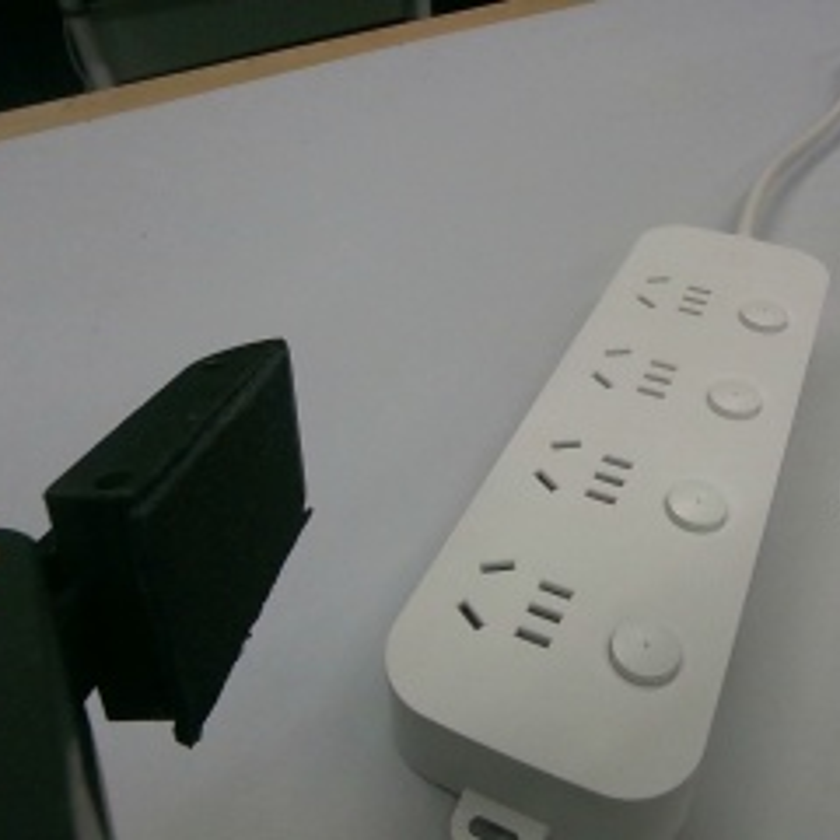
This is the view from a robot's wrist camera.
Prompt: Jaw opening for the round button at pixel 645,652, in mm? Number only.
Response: 15

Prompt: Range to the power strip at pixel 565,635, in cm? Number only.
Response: 16.5

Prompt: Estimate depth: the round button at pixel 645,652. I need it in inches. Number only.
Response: 6.3

